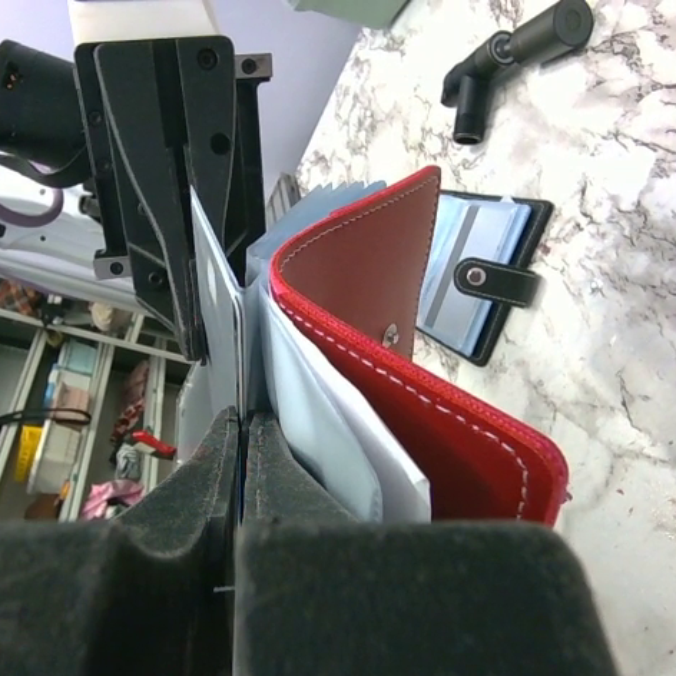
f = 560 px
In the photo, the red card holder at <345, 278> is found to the right of the gripper.
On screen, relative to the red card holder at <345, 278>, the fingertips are lower.
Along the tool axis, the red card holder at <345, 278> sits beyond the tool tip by 3.5 centimetres.
